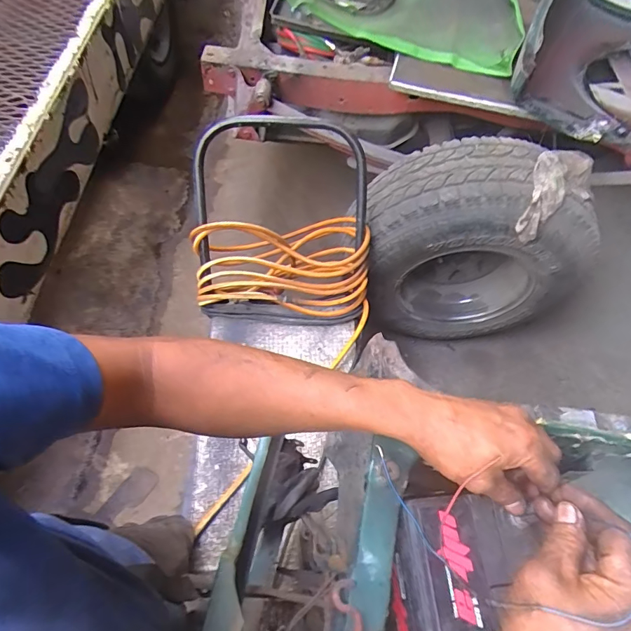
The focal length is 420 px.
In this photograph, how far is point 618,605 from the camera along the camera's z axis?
0.818 feet

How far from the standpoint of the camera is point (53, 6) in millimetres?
1047

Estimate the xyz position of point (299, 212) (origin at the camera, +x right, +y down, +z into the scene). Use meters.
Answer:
(-0.071, -0.460, 1.870)

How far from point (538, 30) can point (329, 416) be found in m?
1.200

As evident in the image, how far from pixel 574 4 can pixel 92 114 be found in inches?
63.42

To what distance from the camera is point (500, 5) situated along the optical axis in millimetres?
1405

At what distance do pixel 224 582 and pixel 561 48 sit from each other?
1596 mm

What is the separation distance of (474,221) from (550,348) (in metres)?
0.809

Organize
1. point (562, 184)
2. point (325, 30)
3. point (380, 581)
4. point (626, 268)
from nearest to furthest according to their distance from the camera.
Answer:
point (380, 581) < point (562, 184) < point (325, 30) < point (626, 268)

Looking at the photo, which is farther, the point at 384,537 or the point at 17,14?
the point at 17,14

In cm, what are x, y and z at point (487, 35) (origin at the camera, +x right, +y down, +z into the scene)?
(52.5, -85.4, 127.3)

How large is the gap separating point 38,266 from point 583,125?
124.1cm

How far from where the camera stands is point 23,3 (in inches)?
41.24

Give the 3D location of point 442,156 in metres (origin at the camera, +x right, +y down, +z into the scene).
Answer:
(0.321, -0.403, 1.058)

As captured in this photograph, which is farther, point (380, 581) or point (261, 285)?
point (261, 285)

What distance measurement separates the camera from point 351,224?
1.151 m

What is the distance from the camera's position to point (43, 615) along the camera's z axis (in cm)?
24.4

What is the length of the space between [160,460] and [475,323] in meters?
1.116

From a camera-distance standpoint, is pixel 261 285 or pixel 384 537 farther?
pixel 261 285

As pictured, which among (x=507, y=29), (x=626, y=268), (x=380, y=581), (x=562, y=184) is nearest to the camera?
(x=380, y=581)

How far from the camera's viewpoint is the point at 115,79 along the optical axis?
1.101 meters

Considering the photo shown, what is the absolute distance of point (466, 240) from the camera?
1.052 meters

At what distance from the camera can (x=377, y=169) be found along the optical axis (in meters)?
1.353
